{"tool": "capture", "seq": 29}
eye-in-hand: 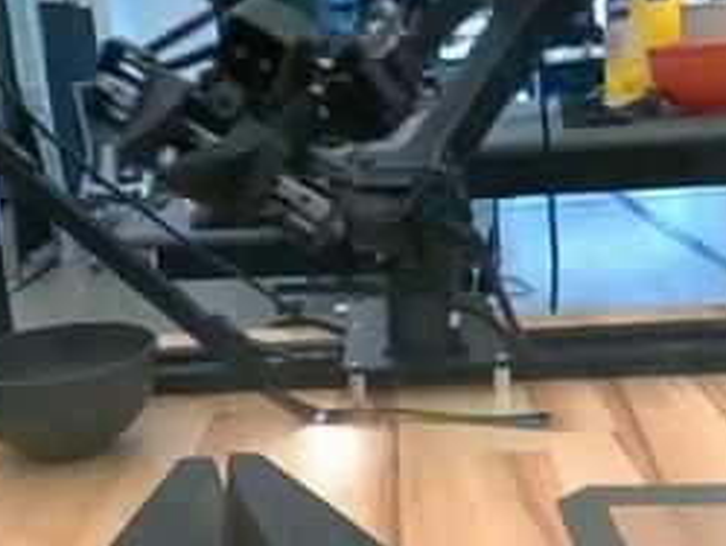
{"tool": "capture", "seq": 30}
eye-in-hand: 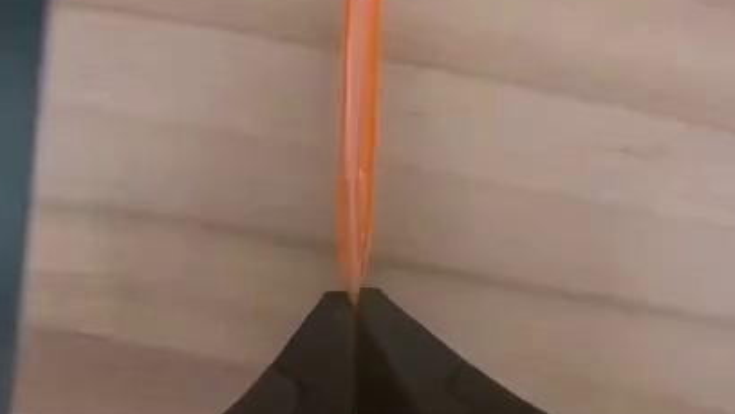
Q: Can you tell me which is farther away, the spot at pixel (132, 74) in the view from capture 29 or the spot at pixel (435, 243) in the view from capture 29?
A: the spot at pixel (435, 243) in the view from capture 29
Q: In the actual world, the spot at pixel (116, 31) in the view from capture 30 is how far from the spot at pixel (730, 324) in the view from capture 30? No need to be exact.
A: 14 centimetres
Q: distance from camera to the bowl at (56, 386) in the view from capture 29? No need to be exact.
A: 60 centimetres
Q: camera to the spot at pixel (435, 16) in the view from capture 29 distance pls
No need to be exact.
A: 74 centimetres
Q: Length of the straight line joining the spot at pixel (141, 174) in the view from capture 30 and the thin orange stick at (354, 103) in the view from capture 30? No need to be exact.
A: 5 centimetres
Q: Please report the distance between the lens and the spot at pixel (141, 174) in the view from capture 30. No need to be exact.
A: 12 centimetres
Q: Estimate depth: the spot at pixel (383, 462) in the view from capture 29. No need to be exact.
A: 62 centimetres
